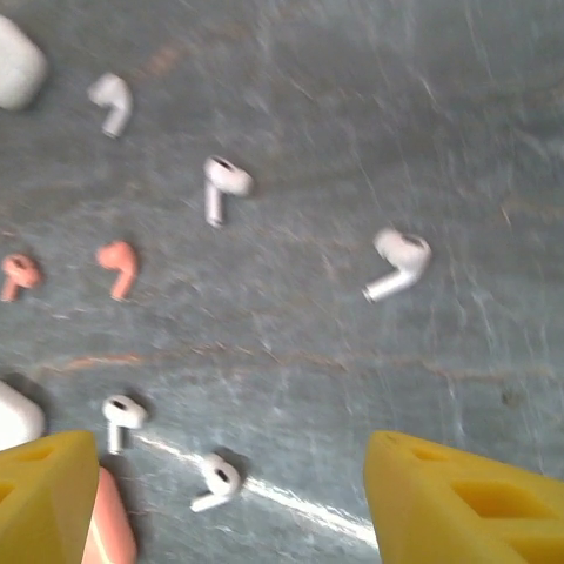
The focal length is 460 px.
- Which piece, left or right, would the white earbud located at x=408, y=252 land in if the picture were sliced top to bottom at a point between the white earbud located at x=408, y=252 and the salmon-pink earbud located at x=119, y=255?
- Right
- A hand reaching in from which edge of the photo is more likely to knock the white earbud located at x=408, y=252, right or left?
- Right
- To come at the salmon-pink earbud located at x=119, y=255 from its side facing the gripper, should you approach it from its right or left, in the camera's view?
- Right
